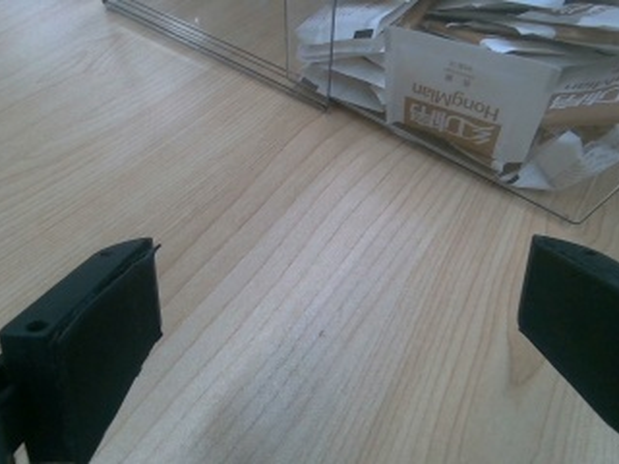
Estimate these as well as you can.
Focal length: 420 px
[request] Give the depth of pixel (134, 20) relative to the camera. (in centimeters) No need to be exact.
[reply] It's 27 centimeters away.
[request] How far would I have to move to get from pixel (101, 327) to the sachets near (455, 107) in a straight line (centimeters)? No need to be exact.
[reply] That's roughly 16 centimeters.
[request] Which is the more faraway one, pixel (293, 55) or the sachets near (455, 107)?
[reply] Pixel (293, 55), I'd say.
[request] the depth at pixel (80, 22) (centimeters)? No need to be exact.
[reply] Depth: 27 centimeters.
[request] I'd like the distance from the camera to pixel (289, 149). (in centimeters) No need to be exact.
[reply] I'd estimate 21 centimeters.
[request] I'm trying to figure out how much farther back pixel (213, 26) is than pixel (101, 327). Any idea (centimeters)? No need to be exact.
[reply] by 20 centimeters
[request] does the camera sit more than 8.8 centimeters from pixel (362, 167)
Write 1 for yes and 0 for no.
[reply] 1
